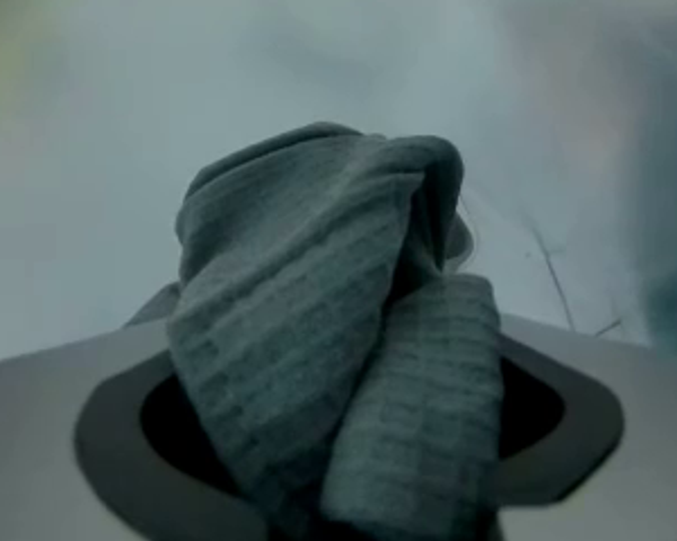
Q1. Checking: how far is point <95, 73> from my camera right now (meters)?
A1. about 0.429 meters

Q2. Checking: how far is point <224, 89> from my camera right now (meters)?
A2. about 0.450 meters

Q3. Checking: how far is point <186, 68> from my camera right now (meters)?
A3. about 0.437 meters

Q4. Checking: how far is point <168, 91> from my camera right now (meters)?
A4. about 0.450 meters

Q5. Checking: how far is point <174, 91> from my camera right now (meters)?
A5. about 0.451 meters

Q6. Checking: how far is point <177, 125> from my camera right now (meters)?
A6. about 0.470 meters

